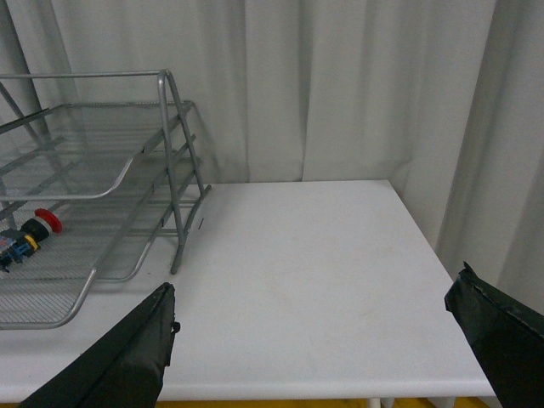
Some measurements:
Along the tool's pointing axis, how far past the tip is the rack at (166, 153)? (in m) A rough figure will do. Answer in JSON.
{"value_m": 0.37}

